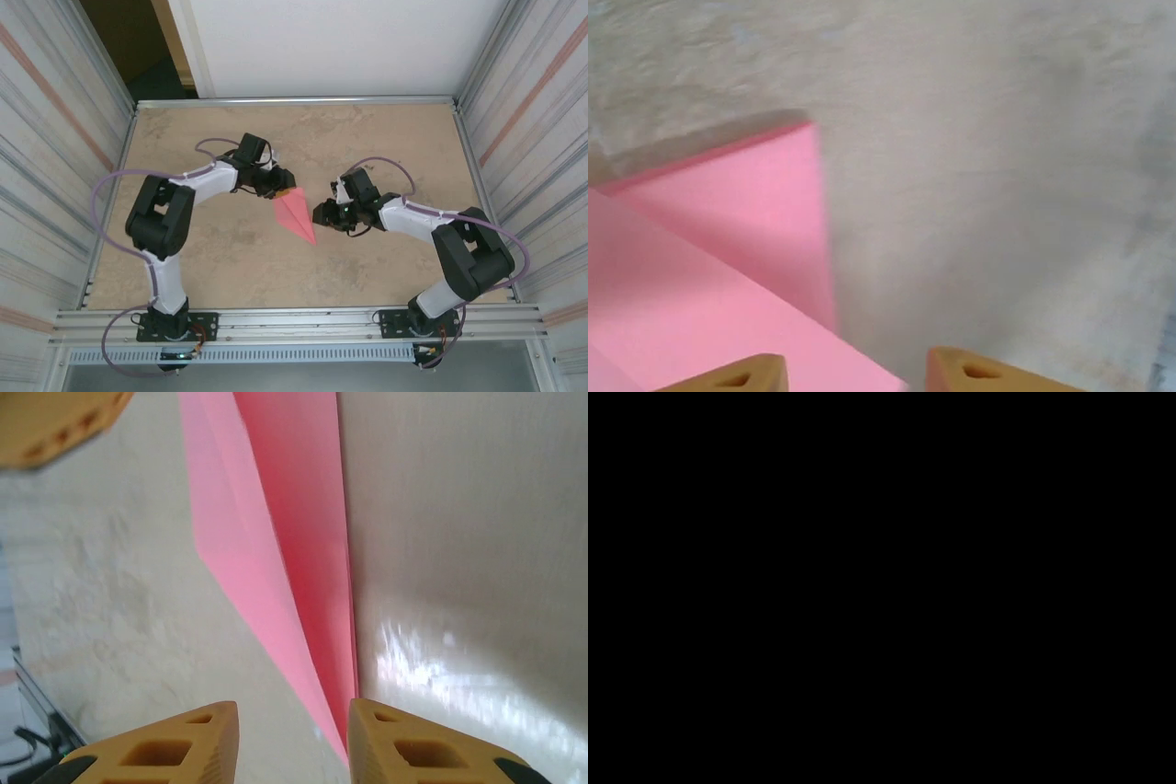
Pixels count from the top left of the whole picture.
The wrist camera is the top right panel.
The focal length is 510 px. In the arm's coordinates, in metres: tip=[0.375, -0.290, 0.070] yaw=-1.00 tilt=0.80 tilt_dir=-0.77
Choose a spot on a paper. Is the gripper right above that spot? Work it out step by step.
Paper: at (670, 295)
Going straight down, the gripper lands at: (733, 295)
Gap right in the picture ≈ -0.014 m
Gap up in the picture ≈ 0.004 m
Picture right, in the arm's axes = (cos(yaw), sin(yaw)) = (cos(-1.00), sin(-1.00)) = (0.540, -0.841)
Picture up, in the arm's axes = (-sin(yaw), cos(yaw)) = (0.841, 0.540)
Move = gap right × picture right + gap up × picture up = -0.014 × (0.540, -0.841) + 0.004 × (0.841, 0.540) = (-0.004, 0.014) m
Target = tip + move = (0.375, -0.290) + (-0.004, 0.014) = (0.371, -0.276) m
Distance to move = √((-0.004)² + 0.014²) = 0.015 m
Lined up (within 0.02 m)? 0.015 < 0.02, so yes
